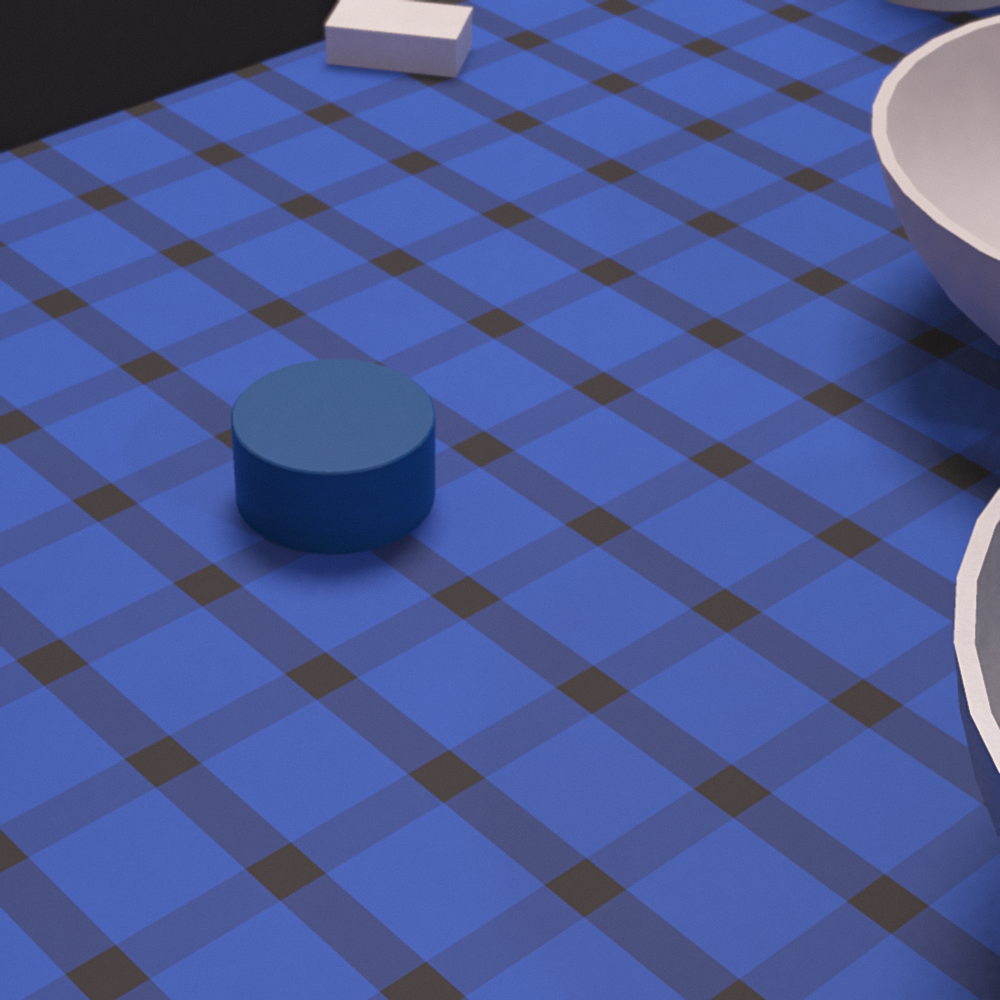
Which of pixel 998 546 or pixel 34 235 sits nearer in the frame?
pixel 998 546

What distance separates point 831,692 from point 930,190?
15.3 centimetres

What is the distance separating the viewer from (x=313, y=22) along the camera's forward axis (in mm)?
898

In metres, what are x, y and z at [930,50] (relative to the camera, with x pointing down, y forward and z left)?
(-0.104, 0.532, -0.100)

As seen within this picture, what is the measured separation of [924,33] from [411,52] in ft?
0.49

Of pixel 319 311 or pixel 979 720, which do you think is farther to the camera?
pixel 319 311

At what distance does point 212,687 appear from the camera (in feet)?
1.39

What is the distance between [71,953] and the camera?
1.212ft

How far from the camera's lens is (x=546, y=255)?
551 millimetres

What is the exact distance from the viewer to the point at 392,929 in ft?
1.23

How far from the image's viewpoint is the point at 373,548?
456 mm

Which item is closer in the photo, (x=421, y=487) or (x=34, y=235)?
(x=421, y=487)

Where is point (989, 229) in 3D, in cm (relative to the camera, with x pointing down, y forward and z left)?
(-6.4, 54.0, -11.5)

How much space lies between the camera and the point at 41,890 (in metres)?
0.38

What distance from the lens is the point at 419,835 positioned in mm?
392

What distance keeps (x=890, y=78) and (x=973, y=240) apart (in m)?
0.07

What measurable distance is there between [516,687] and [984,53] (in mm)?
217

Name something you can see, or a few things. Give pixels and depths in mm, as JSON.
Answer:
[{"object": "cylinder", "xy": [334, 456], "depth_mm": 447}]
